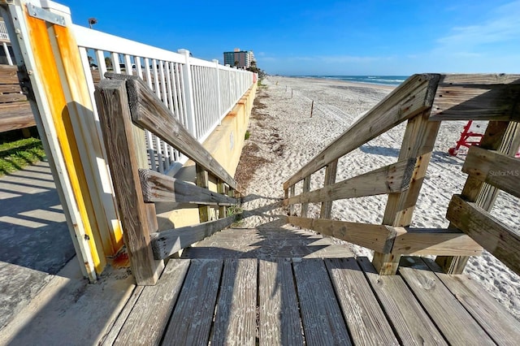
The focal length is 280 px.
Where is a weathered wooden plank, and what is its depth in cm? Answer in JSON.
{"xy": [126, 179], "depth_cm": 149.9}
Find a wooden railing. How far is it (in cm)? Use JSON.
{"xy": [152, 185], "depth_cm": 159.1}
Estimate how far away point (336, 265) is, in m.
1.931
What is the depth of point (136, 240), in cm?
161.9
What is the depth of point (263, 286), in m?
1.785
